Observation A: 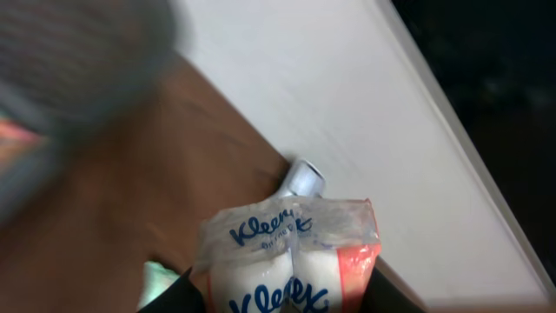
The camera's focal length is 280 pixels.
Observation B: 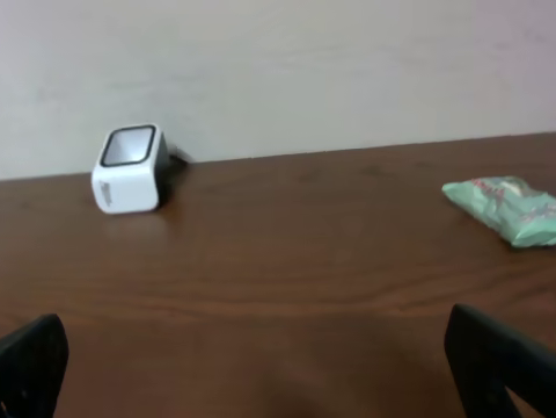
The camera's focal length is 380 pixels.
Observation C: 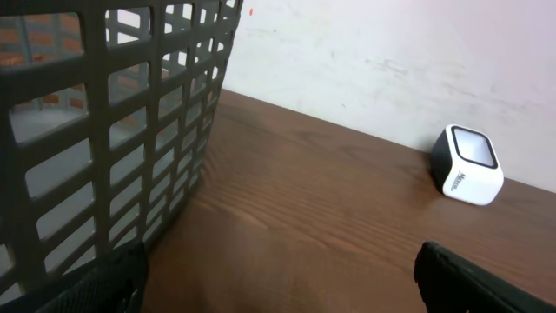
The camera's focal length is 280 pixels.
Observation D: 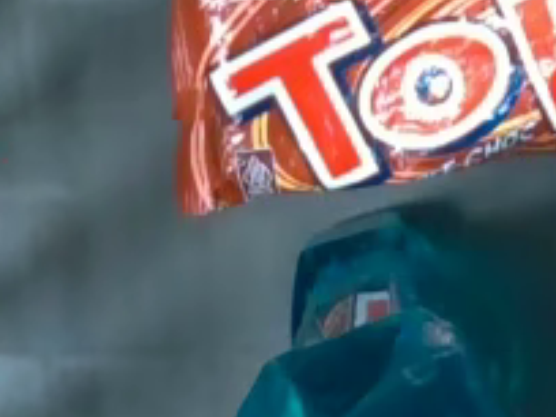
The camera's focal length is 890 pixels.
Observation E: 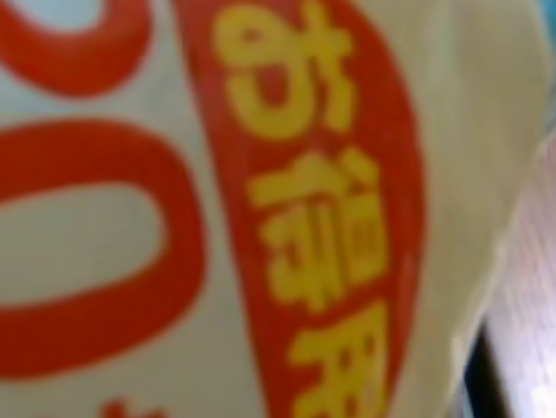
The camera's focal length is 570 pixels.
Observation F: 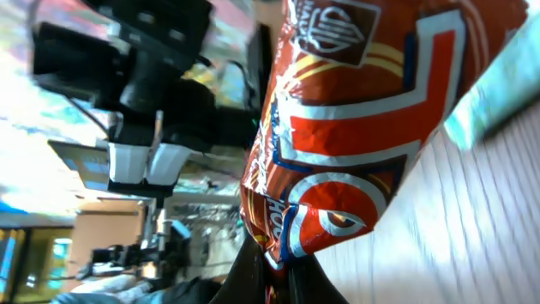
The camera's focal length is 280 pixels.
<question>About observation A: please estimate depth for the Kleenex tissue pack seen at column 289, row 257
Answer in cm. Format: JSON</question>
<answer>{"result_cm": 6.2}</answer>
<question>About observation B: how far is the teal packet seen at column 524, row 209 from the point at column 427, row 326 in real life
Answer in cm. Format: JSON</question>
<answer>{"result_cm": 15.3}</answer>
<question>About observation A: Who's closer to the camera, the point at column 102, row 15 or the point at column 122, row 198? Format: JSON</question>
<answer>{"result": "point at column 122, row 198"}</answer>
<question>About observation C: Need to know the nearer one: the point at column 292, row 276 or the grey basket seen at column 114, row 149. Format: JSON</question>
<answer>{"result": "grey basket seen at column 114, row 149"}</answer>
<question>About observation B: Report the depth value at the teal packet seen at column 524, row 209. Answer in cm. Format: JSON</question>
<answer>{"result_cm": 36.2}</answer>
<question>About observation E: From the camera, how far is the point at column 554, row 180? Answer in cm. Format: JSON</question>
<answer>{"result_cm": 33.0}</answer>
